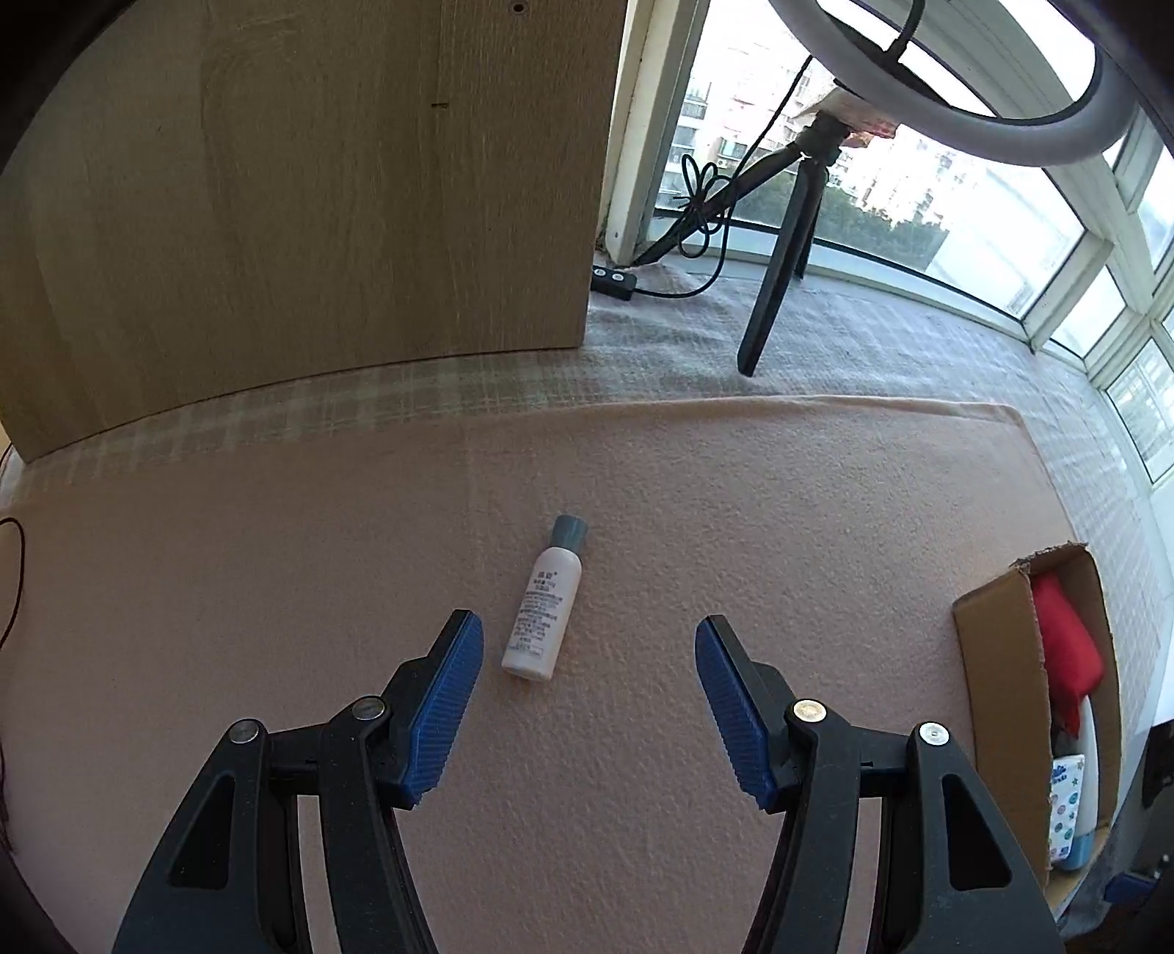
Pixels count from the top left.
Which way, right or left, is the correct direction to pan the camera to centre the black tripod leg at pixel (797, 227)? Format: JSON Answer: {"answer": "right"}
Suppose the grey-blue cap at pixel (569, 534) gets towed away from the black tripod leg at pixel (797, 227). Which side of the grey-blue cap at pixel (569, 534) is at the front, right or left? Format: JSON Answer: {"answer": "left"}
A graduated filter darkens the photo progressively toward its bottom edge. Which of the black tripod leg at pixel (797, 227) or the grey-blue cap at pixel (569, 534) gets darkened more? Format: JSON Answer: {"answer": "the grey-blue cap"}
Looking from the bottom of the picture upward, is the grey-blue cap at pixel (569, 534) seen later than the black tripod leg at pixel (797, 227)? Format: JSON Answer: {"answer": "no"}
